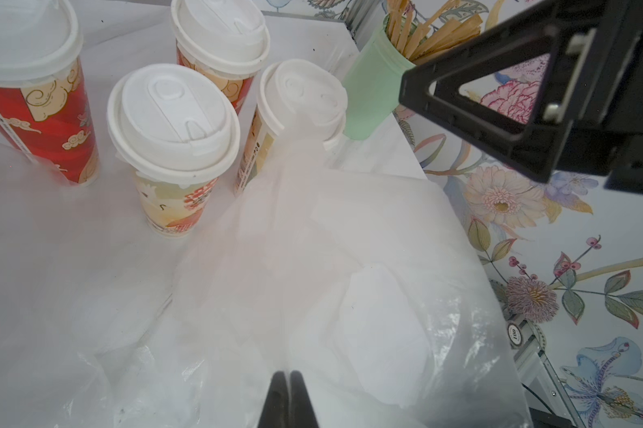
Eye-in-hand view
can u tell if the white-lidded cup @ (174, 131) is left or right of gripper -> Left
Project the fingertip-to-white-lidded cup @ (174, 131) vector onto the approach axis: how long is it? -> About 12.9 cm
Gripper frame: the white-lidded cup @ (174, 131)'s up/down offset from the tool axis? -> 6.3 cm up
